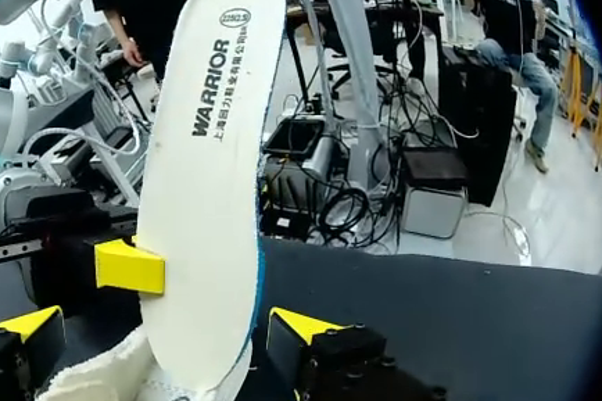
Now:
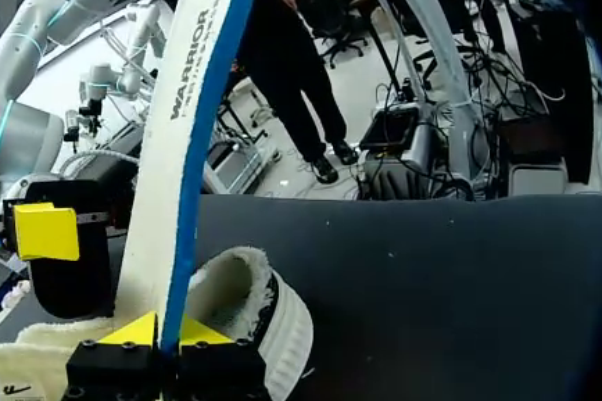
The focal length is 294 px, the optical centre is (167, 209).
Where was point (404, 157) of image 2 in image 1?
[305, 165]
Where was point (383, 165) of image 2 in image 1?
[284, 170]
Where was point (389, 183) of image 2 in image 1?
[287, 186]
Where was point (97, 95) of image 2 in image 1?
[8, 72]
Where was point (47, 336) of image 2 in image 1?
[76, 381]
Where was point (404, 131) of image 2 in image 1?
[308, 141]
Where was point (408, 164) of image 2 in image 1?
[308, 172]
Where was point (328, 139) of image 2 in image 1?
hidden
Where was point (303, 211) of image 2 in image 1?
hidden
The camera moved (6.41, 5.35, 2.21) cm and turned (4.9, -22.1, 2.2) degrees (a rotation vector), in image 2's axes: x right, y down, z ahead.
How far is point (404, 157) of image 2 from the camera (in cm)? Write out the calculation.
Same point in image 1: (305, 165)
Lens distortion: too large to triangulate
Depth ≈ 68.3 cm
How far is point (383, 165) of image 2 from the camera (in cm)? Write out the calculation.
Same point in image 1: (284, 170)
Lens distortion: too large to triangulate
Depth ≈ 76.5 cm
